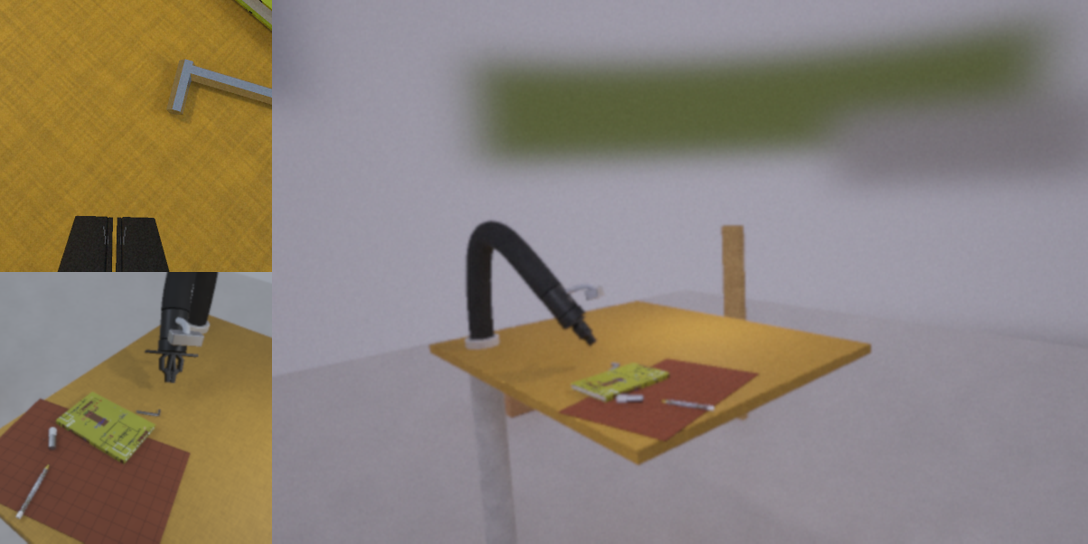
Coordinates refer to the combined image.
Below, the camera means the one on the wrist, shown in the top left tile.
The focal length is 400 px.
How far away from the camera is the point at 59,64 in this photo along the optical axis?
16.2 cm

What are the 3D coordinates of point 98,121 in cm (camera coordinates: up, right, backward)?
(0.6, -1.6, -16.0)

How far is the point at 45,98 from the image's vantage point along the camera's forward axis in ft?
0.520

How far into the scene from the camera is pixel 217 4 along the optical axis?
176 mm

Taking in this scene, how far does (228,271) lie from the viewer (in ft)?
0.516

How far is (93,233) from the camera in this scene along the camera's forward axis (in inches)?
3.82

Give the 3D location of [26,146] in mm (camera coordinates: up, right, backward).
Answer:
(-4, -43, -154)

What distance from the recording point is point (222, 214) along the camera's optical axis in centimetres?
16.1

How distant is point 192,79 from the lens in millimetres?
164

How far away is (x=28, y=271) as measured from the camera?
0.147m
